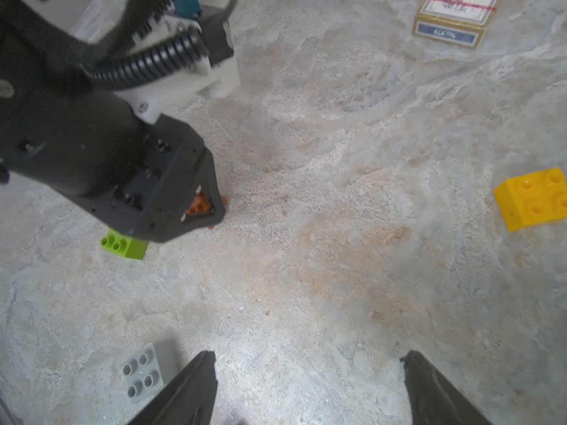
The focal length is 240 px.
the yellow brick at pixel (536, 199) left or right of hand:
right
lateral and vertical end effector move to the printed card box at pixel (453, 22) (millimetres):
right by 123, up by 142
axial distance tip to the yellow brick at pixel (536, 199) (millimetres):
88
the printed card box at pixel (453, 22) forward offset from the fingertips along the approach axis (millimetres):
194
